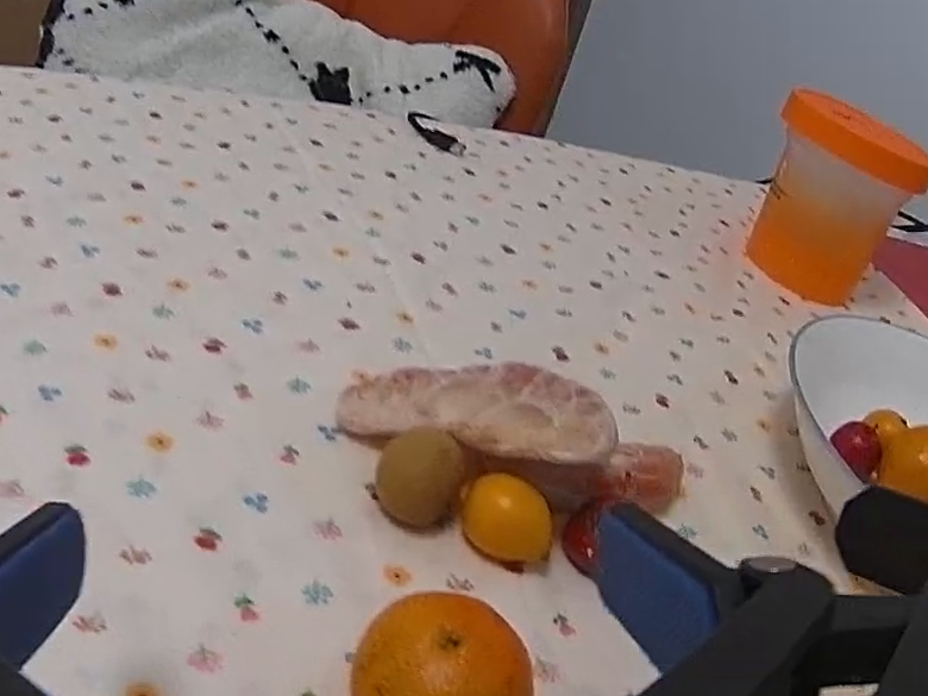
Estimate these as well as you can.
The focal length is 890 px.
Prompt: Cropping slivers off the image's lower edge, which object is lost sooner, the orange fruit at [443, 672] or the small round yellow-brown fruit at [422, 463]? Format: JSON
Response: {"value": "the orange fruit"}

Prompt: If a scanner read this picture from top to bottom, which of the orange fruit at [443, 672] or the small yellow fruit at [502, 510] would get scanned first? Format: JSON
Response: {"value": "the small yellow fruit"}

